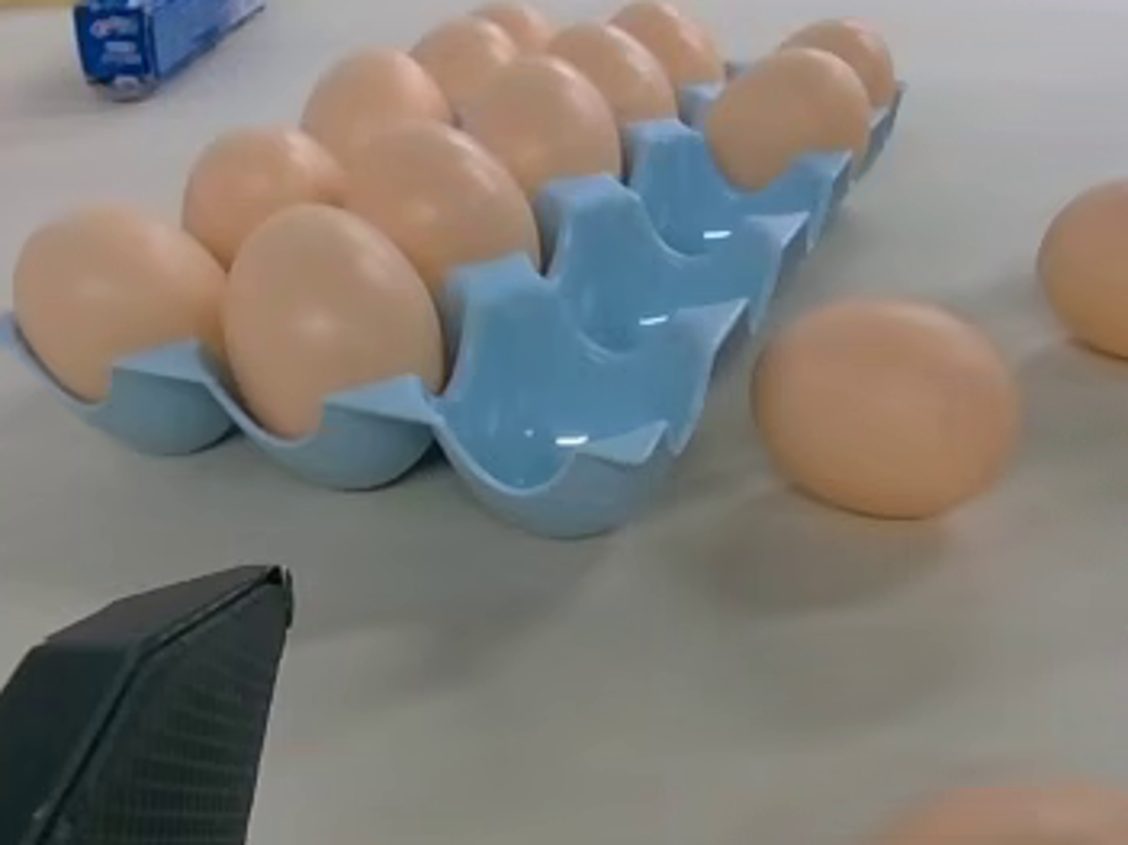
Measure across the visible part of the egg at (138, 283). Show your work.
Real size ~ 3.8 cm
Edges: (25, 334), (207, 253)
Size in the image = sqrt((207 - 25)**2 + (334 - 253)**2) = 199 px
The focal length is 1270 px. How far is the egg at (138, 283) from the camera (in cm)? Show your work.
Distance from the camera = focal length * real size / size in the image = 1270 * 3.8 / 199 = 24.3 cm
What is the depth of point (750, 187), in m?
0.32
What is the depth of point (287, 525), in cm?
24.1
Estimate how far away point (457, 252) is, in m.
0.25
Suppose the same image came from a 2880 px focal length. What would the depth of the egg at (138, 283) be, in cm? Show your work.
Distance from the camera = focal length * real size / size in the image = 2880 * 3.8 / 199 = 55.0 cm
